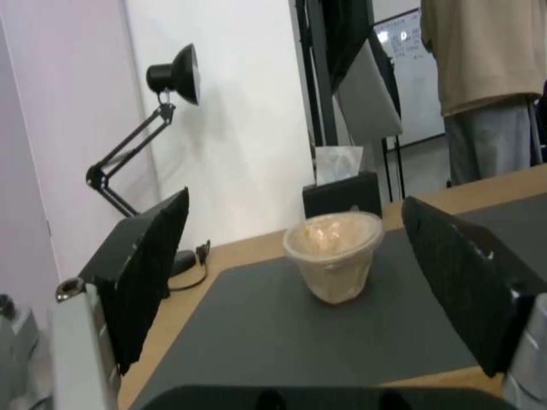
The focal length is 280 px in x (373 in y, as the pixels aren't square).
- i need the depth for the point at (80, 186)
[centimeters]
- About 98.1 centimeters from the camera.
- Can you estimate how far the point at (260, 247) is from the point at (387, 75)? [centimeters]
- About 153.0 centimeters, straight-line.
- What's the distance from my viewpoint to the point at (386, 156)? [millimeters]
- That's 2721 millimeters.
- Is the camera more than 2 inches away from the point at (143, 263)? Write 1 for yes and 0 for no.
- 1
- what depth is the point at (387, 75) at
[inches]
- 72.8 inches from the camera.
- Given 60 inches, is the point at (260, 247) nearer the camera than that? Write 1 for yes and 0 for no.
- 1
